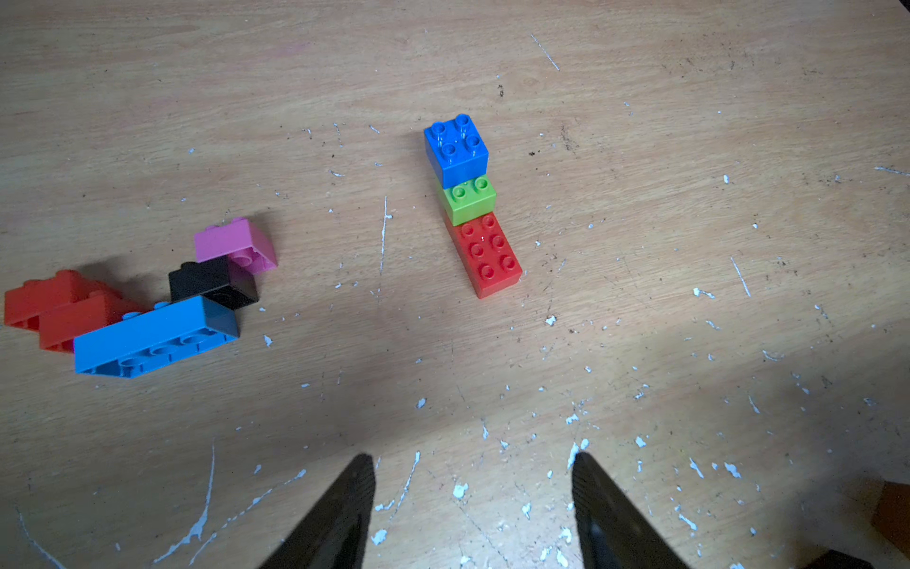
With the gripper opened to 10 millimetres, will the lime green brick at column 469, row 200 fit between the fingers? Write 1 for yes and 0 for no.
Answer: 0
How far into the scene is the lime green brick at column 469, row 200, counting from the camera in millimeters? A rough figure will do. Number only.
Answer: 206
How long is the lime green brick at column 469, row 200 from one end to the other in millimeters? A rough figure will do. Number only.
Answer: 35
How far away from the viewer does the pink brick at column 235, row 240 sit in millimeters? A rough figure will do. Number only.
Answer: 193
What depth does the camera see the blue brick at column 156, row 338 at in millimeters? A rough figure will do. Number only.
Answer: 172
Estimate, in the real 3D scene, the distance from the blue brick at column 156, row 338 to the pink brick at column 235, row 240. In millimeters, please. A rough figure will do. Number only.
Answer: 63
